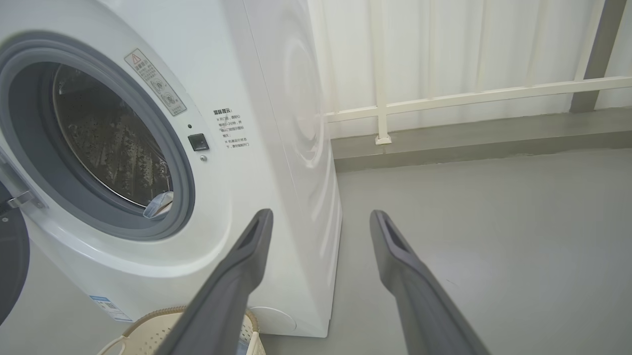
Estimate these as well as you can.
### Report the depth value at the surface at column 232, row 129. Round it. Answer in a sentence.
Along the camera's viewing axis, the surface at column 232, row 129 is 29 centimeters out.

### Can you see whether the surface at column 556, row 279 or the surface at column 558, row 339 is farther from the camera? Answer in a sentence.
Between the surface at column 558, row 339 and the surface at column 556, row 279, the one that lies farther from the camera is the surface at column 556, row 279.

### The surface at column 138, row 181 is how far from the camera? Round it. Answer in a sentence.
The camera is separated from the surface at column 138, row 181 by 56 centimeters.

### Can you estimate how far the surface at column 558, row 339 is from the surface at column 241, row 147? Round it. Answer in a sentence.
Between the surface at column 241, row 147 and the surface at column 558, row 339, the distance is 66 centimeters.

